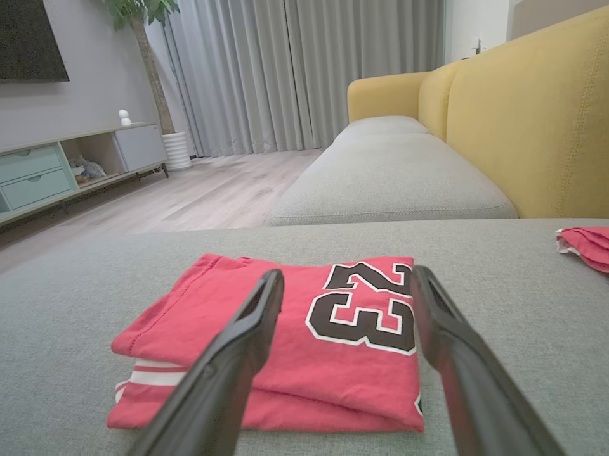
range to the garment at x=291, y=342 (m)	0.2
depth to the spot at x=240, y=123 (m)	3.9
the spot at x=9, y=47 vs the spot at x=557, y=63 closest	spot at x=557, y=63
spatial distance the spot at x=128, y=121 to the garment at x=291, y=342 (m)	3.2
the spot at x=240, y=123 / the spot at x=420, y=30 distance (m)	2.2
